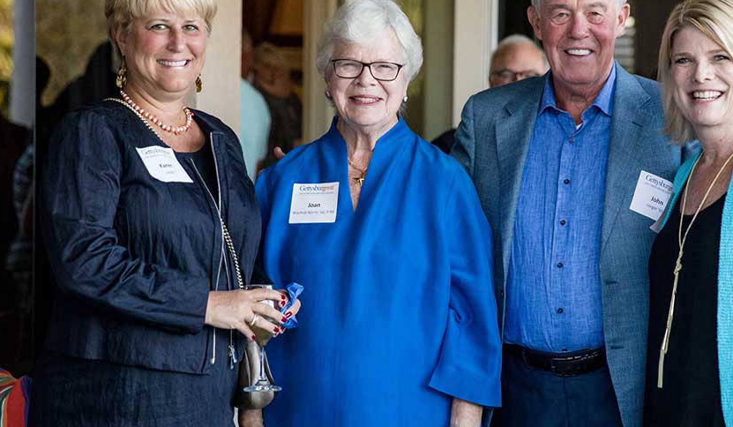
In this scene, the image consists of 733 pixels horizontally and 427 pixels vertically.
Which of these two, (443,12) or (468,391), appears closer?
(468,391)

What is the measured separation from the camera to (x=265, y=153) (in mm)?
6729

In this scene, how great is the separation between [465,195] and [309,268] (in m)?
0.43

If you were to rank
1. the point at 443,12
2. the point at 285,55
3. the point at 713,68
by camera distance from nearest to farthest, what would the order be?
the point at 713,68 → the point at 443,12 → the point at 285,55

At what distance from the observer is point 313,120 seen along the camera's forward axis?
6697 mm

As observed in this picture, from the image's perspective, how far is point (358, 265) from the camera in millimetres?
2541

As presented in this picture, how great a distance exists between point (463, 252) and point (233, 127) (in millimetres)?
2247

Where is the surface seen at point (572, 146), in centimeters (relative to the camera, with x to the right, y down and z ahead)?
(54, -18, 279)

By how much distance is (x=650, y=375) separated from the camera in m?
2.45

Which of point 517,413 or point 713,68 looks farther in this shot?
point 517,413

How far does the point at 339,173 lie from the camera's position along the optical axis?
8.81ft

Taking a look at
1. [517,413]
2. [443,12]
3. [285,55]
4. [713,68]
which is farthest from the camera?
[285,55]

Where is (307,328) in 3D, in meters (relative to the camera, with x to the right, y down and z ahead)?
(-0.14, 0.27, 2.58)

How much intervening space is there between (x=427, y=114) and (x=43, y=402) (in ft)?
13.0

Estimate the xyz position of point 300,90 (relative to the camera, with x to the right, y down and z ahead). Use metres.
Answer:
(-0.51, -0.95, 8.26)

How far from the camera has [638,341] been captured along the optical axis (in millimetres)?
2588

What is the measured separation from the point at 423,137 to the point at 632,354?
12.2 ft

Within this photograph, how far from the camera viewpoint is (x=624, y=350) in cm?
259

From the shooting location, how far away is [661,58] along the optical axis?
246 cm

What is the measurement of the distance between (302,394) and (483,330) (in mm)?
462

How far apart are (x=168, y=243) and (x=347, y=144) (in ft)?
1.88

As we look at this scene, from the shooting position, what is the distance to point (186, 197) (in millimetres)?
2439

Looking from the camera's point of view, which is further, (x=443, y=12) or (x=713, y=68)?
(x=443, y=12)
